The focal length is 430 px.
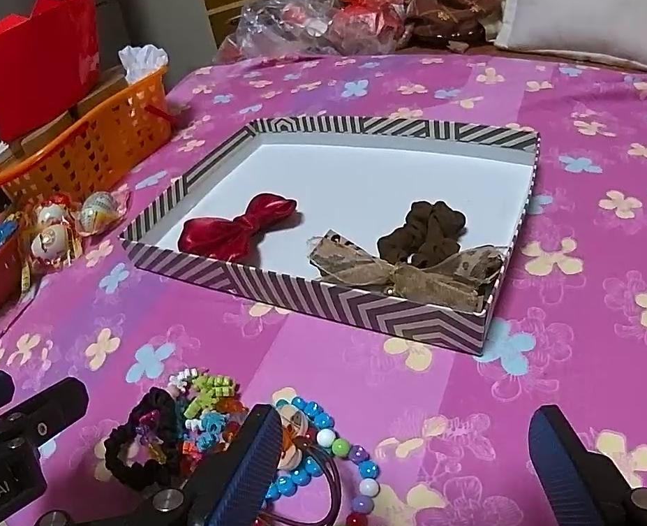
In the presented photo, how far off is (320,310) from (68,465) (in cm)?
21.3

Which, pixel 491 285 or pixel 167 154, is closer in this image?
pixel 491 285

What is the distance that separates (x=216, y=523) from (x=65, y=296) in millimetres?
410

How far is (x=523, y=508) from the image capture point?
15.9 centimetres

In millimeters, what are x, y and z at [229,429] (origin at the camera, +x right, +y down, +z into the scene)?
(-53, 87, 216)

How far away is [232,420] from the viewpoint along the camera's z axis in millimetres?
220

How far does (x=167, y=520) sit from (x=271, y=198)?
326 millimetres

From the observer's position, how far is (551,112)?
1.445 ft

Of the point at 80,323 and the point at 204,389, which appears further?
the point at 80,323

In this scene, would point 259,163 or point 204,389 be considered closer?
point 204,389

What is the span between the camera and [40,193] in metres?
0.479

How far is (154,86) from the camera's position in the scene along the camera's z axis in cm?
57.9

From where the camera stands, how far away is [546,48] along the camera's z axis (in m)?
0.748

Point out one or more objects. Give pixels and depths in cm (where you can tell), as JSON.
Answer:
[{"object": "striped shallow box", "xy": [326, 306], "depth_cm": 26.7}, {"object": "brown scrunchie", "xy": [424, 232], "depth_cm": 29.0}, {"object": "red bow", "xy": [239, 229], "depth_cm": 34.8}, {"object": "black scrunchie", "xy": [144, 453]}, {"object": "tan ribbon bow", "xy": [410, 274], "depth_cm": 25.4}, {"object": "bead bracelet", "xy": [319, 487]}]

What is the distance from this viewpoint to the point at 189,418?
236 mm

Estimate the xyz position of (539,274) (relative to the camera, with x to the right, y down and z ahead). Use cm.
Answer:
(14.5, 0.6, 26.5)

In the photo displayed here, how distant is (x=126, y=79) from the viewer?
1.833 feet

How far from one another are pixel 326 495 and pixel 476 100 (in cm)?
45.4
